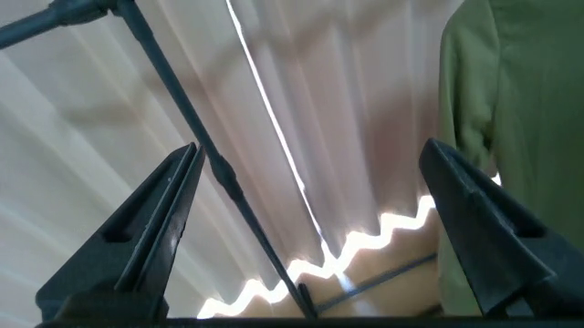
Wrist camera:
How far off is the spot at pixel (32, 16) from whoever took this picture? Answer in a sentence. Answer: The camera is 13.0 inches from the spot at pixel (32, 16).
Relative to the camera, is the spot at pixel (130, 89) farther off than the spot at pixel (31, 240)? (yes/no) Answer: no
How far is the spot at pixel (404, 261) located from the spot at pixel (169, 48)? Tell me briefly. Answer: Approximately 41.2 inches.
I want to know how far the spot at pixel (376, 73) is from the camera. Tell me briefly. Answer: 31.0 inches, roughly.
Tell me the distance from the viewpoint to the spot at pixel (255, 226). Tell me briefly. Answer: About 24.0 inches from the camera.
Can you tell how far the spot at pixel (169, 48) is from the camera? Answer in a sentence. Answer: Its depth is about 24.3 inches.
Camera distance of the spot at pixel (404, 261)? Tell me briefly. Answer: 44.0 inches from the camera.
